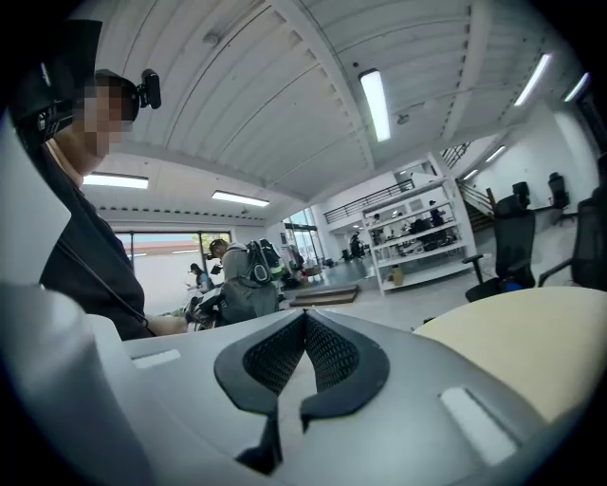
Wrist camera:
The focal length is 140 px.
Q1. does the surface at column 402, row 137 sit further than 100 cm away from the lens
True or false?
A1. True.

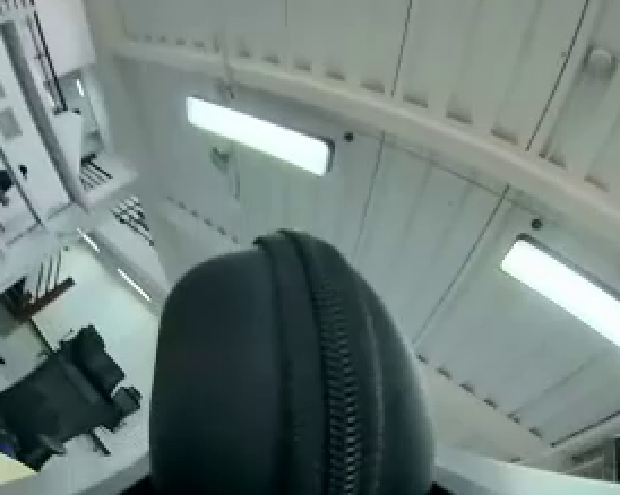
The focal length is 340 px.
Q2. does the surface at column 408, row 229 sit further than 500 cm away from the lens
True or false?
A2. False.

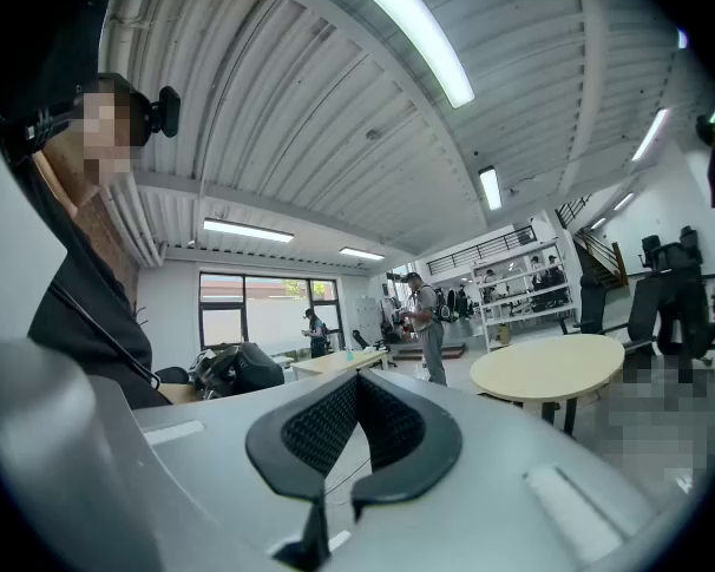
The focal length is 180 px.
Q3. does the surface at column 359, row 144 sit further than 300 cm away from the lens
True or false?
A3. False.

